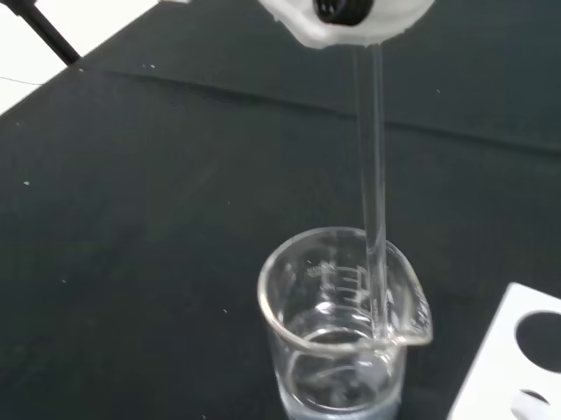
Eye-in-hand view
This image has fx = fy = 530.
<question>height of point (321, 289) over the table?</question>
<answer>around 0.057 metres</answer>
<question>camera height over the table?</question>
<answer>around 0.281 metres</answer>
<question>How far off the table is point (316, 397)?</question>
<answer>around 0.046 metres</answer>
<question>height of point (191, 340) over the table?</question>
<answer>around 0.000 metres</answer>
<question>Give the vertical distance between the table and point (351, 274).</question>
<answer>around 0.068 metres</answer>
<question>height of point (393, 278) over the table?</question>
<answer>around 0.084 metres</answer>
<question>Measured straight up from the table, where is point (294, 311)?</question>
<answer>around 0.053 metres</answer>
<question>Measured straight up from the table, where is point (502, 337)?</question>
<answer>around 0.086 metres</answer>
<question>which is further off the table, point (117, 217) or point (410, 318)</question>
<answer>point (410, 318)</answer>
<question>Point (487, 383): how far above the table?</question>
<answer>around 0.087 metres</answer>
